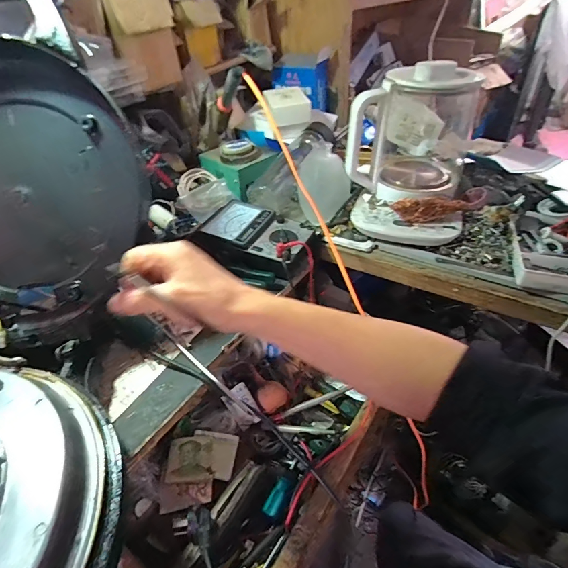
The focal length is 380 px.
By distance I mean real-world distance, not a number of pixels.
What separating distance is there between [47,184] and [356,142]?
0.43 m

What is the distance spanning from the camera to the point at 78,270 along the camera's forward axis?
1.572 ft

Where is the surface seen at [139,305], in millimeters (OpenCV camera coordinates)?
(-123, 18, 321)

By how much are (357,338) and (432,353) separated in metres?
0.07

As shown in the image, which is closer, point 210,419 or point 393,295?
point 210,419

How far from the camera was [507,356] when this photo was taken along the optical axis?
0.79m

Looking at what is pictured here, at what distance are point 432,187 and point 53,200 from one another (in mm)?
552

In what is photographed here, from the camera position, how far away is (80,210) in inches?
18.63

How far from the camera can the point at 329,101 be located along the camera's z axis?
1029mm

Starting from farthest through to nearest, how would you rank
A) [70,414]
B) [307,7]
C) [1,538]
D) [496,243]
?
1. [307,7]
2. [496,243]
3. [70,414]
4. [1,538]

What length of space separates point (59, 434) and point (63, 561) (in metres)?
0.09

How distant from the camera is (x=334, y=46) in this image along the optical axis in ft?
3.06

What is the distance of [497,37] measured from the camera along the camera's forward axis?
141.1 centimetres

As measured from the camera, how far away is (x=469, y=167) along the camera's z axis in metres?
0.64

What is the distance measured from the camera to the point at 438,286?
0.55m

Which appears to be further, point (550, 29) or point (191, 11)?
point (550, 29)

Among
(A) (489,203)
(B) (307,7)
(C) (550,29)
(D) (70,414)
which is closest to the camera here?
(D) (70,414)

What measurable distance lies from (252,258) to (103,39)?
0.44 metres

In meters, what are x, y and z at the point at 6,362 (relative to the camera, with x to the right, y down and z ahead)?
(-0.289, 0.082, 0.391)

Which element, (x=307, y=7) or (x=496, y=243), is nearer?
(x=496, y=243)

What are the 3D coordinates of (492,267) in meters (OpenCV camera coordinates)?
(0.295, -0.023, 0.533)

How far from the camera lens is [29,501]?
0.919 ft

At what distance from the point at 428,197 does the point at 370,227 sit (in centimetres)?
9.7
